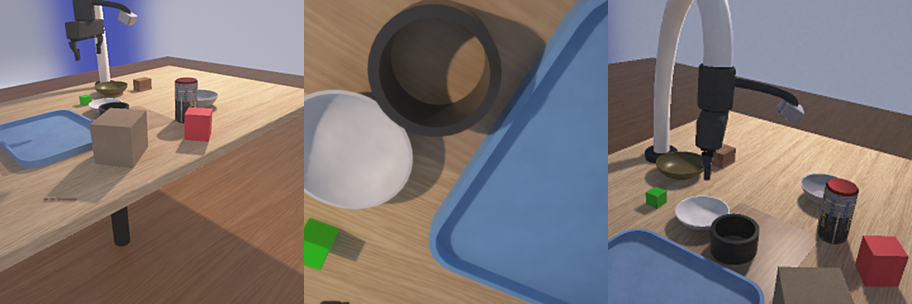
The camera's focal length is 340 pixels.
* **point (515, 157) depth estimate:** 0.314 meters
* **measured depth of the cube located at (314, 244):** 0.327 meters
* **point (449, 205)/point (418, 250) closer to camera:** point (449, 205)
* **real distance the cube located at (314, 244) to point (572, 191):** 0.255 meters
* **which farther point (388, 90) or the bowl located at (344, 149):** the bowl located at (344, 149)
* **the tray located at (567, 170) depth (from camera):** 0.320 meters
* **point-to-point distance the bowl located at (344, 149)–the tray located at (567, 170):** 0.208 meters
